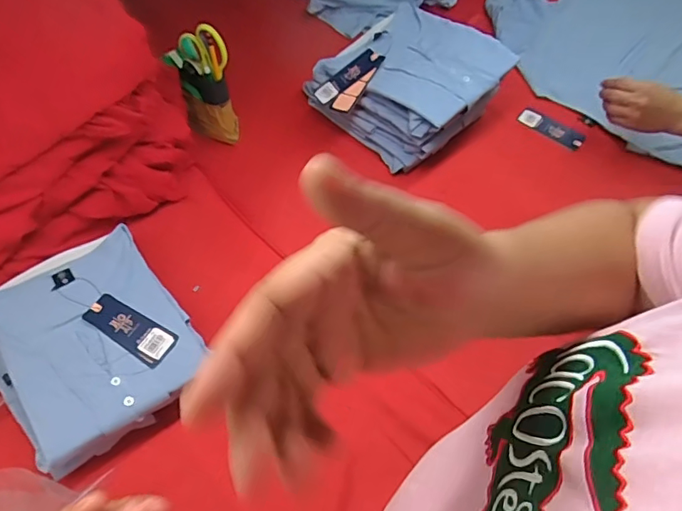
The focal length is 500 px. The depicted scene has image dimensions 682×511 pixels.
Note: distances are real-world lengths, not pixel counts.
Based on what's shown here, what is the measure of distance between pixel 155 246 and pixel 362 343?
606mm

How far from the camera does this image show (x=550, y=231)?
340 mm

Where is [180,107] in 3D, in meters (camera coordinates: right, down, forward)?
(-0.262, -0.237, 0.818)

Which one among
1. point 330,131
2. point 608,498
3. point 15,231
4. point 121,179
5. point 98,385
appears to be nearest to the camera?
point 608,498

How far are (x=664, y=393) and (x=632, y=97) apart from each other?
78.2 centimetres

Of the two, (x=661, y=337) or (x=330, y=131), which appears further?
(x=330, y=131)

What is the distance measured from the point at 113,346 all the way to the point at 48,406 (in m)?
0.098

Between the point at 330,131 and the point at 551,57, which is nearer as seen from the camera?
the point at 330,131

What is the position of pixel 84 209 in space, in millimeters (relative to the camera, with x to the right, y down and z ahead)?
(-382, -66, 733)

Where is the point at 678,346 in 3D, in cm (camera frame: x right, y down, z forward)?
(17.9, 5.0, 27.1)

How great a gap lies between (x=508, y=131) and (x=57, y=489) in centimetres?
90.5

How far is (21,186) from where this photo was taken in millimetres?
644

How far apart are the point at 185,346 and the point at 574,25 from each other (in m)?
1.085

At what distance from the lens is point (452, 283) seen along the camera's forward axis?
21.7cm

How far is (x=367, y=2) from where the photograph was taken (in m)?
1.094

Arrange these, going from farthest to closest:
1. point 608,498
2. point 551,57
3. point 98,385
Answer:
1. point 551,57
2. point 98,385
3. point 608,498

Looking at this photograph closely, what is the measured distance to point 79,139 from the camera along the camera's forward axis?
2.142 feet

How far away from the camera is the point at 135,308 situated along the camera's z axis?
2.099 feet

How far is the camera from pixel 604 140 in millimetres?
951

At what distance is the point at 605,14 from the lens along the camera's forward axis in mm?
1187

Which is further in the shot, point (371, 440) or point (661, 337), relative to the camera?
point (371, 440)

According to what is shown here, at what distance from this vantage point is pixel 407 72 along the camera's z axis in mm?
853

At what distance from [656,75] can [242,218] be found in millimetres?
983
